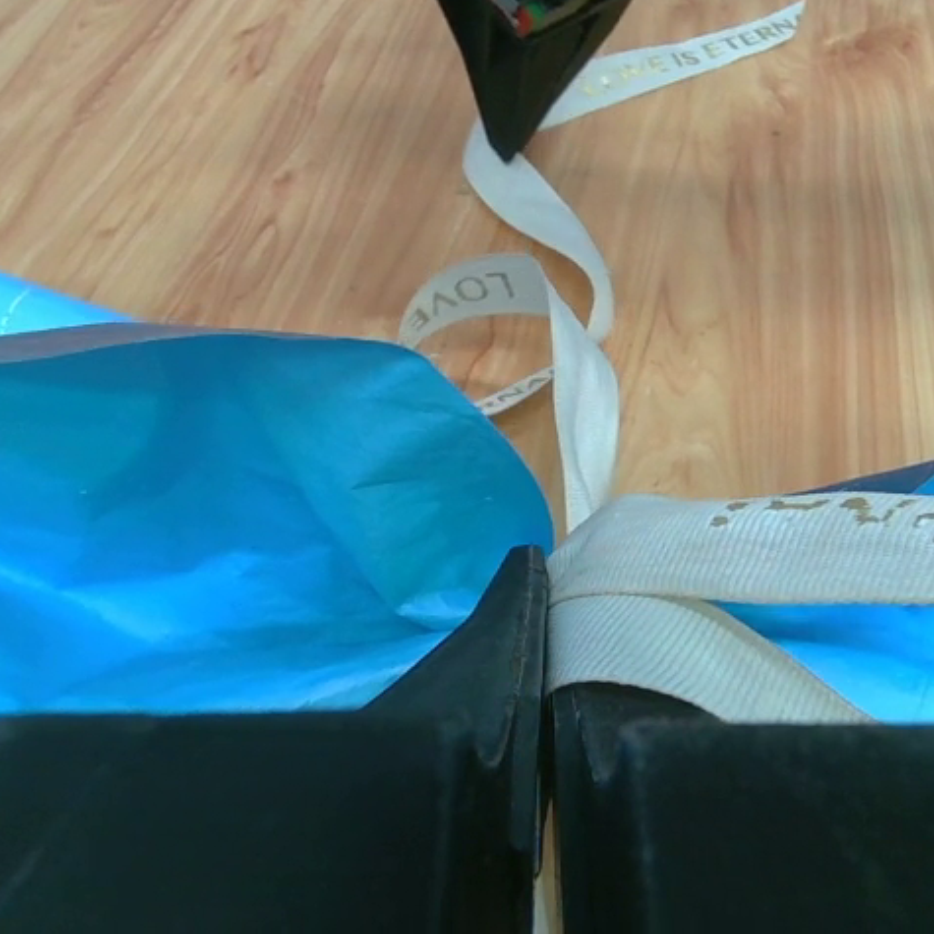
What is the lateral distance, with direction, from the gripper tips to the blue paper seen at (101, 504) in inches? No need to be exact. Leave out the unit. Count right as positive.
-4
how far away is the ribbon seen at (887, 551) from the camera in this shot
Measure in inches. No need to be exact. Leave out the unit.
4
